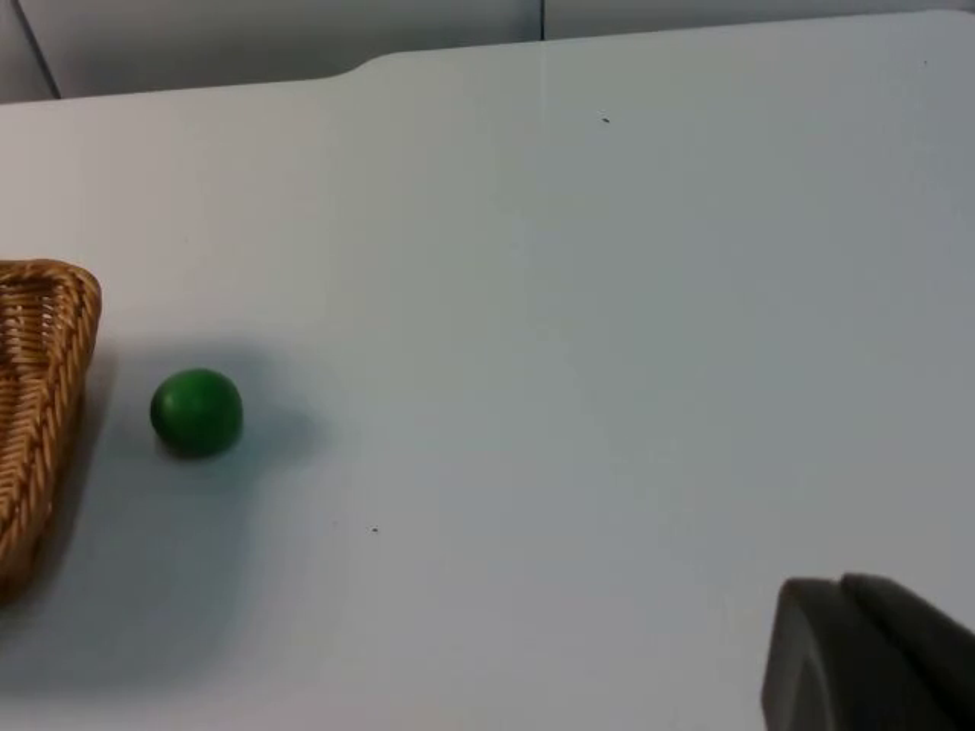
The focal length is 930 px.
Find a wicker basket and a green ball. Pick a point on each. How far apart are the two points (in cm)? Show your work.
Wicker basket: pixel (49, 297), depth ≈ 49.7 cm
Green ball: pixel (198, 407), depth ≈ 45.5 cm
Offset in the image plane ≈ 10.8 cm
Depth offset = 49.7 - 45.5 = 4.2 cm
Straight-line distance = √(offset in the image plane² + depth offset²) = √(10.8² + 4.2²) = 11.6 cm
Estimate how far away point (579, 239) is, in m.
0.575
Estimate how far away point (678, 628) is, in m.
0.399
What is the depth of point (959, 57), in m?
0.695
